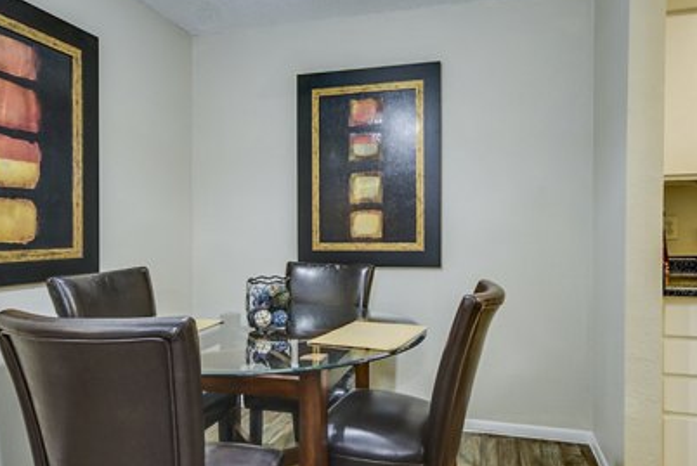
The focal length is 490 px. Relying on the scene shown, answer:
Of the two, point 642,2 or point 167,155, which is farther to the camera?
point 167,155

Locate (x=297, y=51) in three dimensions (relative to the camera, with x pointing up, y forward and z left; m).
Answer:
(1.20, 3.17, 0.33)

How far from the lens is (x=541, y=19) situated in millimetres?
2699

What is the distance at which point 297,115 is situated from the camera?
315 centimetres

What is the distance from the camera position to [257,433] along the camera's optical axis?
7.43 feet

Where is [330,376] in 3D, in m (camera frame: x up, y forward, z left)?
(-0.48, 1.66, 0.06)

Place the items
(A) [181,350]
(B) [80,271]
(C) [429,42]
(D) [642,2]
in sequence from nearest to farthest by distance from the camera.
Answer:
(A) [181,350]
(D) [642,2]
(B) [80,271]
(C) [429,42]

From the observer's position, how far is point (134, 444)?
1.04 metres

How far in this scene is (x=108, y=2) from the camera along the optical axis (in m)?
2.63

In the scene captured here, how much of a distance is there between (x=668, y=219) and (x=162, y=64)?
10.0 ft

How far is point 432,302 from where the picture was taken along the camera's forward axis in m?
2.92

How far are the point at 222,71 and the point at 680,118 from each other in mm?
2708

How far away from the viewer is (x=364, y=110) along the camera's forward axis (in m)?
2.97

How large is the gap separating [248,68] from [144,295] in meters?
1.74

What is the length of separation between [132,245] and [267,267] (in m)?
0.83

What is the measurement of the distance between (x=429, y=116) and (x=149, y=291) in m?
1.79

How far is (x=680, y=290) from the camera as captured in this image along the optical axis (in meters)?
1.98

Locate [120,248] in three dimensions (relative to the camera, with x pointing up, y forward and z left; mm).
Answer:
(-83, 2741, 1263)

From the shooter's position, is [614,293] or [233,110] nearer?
[614,293]

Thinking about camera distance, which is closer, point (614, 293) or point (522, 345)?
point (614, 293)

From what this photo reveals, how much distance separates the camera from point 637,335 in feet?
6.48

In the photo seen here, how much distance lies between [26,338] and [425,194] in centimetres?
221

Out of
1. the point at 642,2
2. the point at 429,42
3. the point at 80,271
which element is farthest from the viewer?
the point at 429,42
